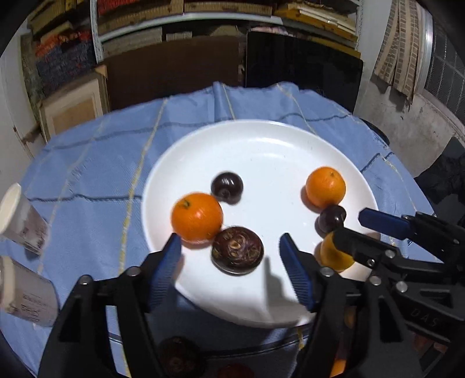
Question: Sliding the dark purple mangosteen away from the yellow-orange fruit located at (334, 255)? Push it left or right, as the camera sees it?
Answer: Left.

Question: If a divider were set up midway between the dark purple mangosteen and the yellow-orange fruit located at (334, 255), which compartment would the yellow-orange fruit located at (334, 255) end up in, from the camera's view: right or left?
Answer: Right.

